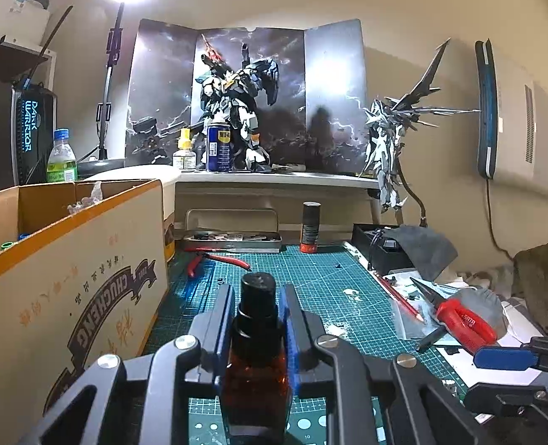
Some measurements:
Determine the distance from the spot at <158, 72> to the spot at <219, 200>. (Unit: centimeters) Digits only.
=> 33.9
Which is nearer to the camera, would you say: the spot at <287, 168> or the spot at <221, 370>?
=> spot at <221, 370>
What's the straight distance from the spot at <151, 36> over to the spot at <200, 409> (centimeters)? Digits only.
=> 69.2
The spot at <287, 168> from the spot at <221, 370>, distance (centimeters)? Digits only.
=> 55.0
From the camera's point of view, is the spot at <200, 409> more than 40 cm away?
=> no
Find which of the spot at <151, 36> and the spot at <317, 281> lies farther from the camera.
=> spot at <151, 36>
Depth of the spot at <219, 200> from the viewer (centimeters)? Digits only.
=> 56.8
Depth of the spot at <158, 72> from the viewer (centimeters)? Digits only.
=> 48.0
